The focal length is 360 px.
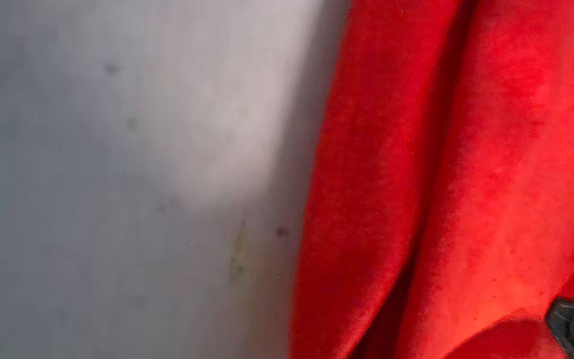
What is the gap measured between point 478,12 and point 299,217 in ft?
0.18

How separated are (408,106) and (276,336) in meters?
0.06

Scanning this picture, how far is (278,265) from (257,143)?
0.03 metres

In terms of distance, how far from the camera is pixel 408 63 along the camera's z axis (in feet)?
0.22

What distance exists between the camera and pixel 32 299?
6.2cm

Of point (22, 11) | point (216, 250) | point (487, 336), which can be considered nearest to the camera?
point (22, 11)

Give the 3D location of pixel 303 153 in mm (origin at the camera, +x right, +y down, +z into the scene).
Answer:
(4, -5, 75)

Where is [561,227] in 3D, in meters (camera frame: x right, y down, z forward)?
(0.138, 0.022, 0.157)

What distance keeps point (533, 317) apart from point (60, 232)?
0.21 metres

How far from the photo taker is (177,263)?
72 millimetres

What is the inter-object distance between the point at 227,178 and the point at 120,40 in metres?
0.03

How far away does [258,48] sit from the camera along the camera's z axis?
6.5 cm

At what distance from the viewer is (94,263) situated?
6.5 centimetres

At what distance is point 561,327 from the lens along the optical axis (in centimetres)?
17.5

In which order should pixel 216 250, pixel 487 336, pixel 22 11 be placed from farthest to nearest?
pixel 487 336 > pixel 216 250 > pixel 22 11

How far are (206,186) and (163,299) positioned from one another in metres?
0.02

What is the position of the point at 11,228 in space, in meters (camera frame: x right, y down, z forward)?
(-0.036, 0.007, 0.058)

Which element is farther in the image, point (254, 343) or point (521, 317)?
point (521, 317)

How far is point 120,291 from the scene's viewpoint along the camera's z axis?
68mm

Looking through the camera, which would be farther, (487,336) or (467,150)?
(487,336)

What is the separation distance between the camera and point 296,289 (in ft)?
0.27

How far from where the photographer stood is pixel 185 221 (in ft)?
0.23

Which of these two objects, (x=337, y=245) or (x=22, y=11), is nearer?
(x=22, y=11)
